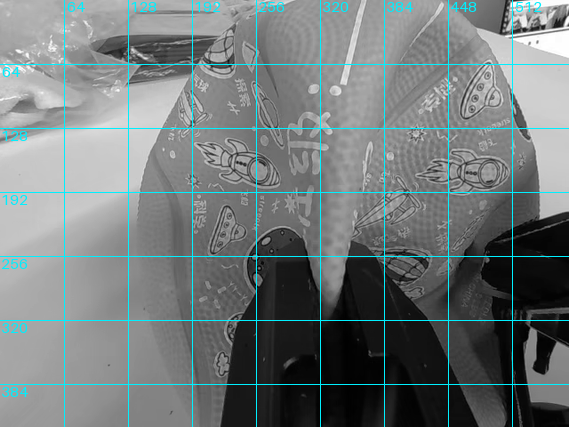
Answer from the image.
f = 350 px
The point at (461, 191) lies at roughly 11.2 centimetres from the camera.
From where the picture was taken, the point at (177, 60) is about 42.6 centimetres away.
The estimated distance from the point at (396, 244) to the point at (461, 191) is 2.7 centimetres.
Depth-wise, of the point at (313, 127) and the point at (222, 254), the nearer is the point at (313, 127).
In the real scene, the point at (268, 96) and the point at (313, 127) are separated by 4.0 centimetres, point to point.
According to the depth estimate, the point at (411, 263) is 11.9 centimetres from the camera.
